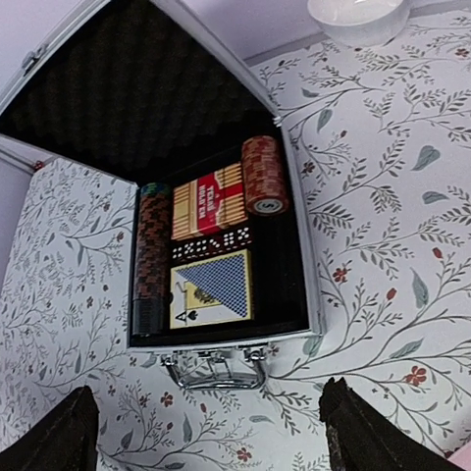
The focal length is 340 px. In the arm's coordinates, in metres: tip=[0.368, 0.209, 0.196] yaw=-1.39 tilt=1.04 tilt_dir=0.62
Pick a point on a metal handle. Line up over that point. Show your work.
Metal handle: pixel (228, 380)
Going straight down, the gripper lands at: (348, 381)
Offset right in the image ~ -0.107 m
Offset up in the image ~ 0.010 m
Image right, in the arm's axes = (cos(yaw), sin(yaw)) = (cos(-1.39), sin(-1.39)) = (0.180, -0.984)
Image up, in the arm's axes = (-sin(yaw), cos(yaw)) = (0.984, 0.180)
Move = offset right * image right + offset up * image up = -0.107 * (0.180, -0.984) + 0.010 * (0.984, 0.180) = (-0.009, 0.107) m
Goal = tip + move = (0.368, 0.209) + (-0.009, 0.107) = (0.359, 0.316) m
Distance to move = sqrt((-0.009)**2 + 0.107**2) = 0.107 m
Already lined up (within 0.02 m)? 0.107 >= 0.02, so no
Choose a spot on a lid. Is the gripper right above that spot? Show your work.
Lid: pixel (126, 95)
Going straight down, the gripper lands at: (348, 381)
Offset right in the image ~ -0.102 m
Offset up in the image ~ 0.233 m
Image right, in the arm's axes = (cos(yaw), sin(yaw)) = (cos(-1.39), sin(-1.39)) = (0.180, -0.984)
Image up, in the arm's axes = (-sin(yaw), cos(yaw)) = (0.984, 0.180)
Move = offset right * image right + offset up * image up = -0.102 * (0.180, -0.984) + 0.233 * (0.984, 0.180) = (0.211, 0.142) m
Goal = tip + move = (0.368, 0.209) + (0.211, 0.142) = (0.579, 0.351) m
Distance to move = sqrt(0.211**2 + 0.142**2) = 0.254 m
Lined up (within 0.02 m)? 0.254 >= 0.02, so no
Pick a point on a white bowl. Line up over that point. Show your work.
White bowl: pixel (356, 24)
Going straight down, the gripper lands at: (348, 381)
Offset right in the image ~ 0.100 m
Offset up in the image ~ 0.299 m
Image right, in the arm's axes = (cos(yaw), sin(yaw)) = (cos(-1.39), sin(-1.39)) = (0.180, -0.984)
Image up, in the arm's axes = (-sin(yaw), cos(yaw)) = (0.984, 0.180)
Move = offset right * image right + offset up * image up = 0.100 * (0.180, -0.984) + 0.299 * (0.984, 0.180) = (0.312, -0.045) m
Goal = tip + move = (0.368, 0.209) + (0.312, -0.045) = (0.680, 0.164) m
Distance to move = sqrt(0.312**2 + (-0.045)**2) = 0.315 m
Already lined up (within 0.02 m)? 0.315 >= 0.02, so no
